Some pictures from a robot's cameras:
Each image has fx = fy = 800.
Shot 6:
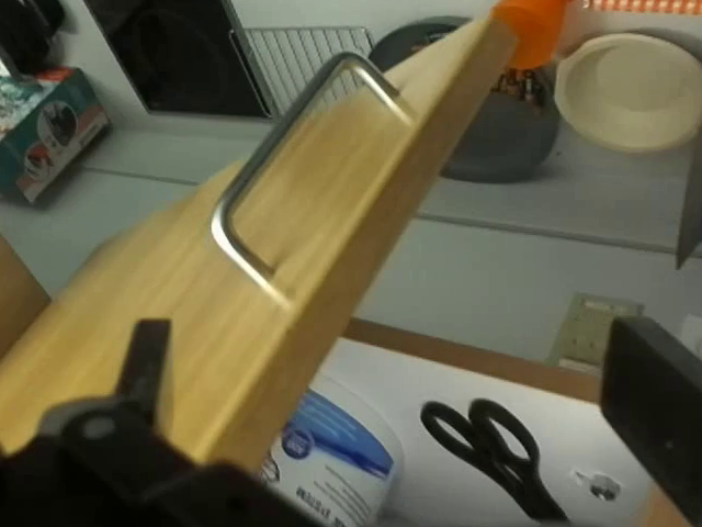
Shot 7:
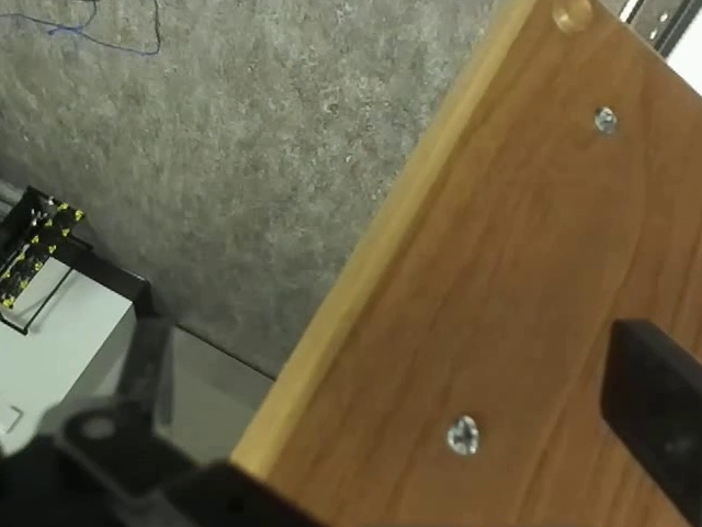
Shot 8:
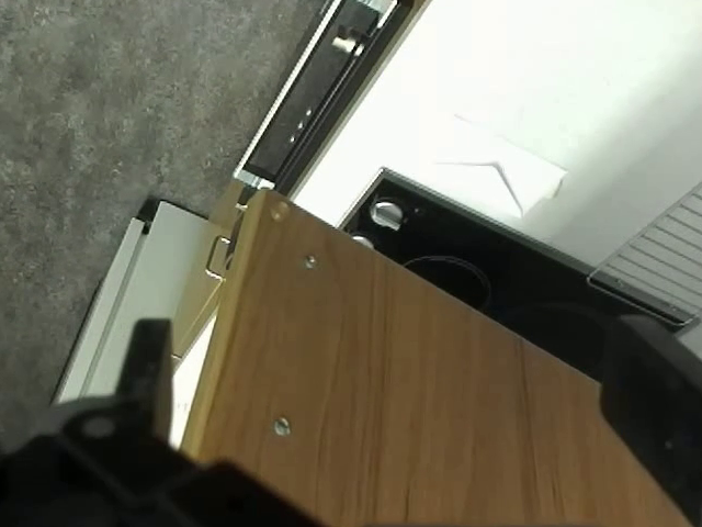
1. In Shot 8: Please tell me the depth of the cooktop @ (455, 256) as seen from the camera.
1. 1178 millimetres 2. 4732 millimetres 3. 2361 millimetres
1
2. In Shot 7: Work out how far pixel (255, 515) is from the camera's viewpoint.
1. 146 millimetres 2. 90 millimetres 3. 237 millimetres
2
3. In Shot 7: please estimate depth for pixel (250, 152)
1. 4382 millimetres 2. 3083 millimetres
2
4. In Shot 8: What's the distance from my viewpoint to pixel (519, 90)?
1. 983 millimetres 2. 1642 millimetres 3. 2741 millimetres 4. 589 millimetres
1
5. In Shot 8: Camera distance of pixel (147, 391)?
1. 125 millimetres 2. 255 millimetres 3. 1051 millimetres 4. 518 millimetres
1
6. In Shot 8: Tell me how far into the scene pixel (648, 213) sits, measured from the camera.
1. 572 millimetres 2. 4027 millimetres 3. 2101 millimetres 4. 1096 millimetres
4
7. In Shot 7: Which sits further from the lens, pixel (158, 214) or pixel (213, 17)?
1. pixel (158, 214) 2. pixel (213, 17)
1
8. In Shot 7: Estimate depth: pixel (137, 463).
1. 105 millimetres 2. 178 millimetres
1
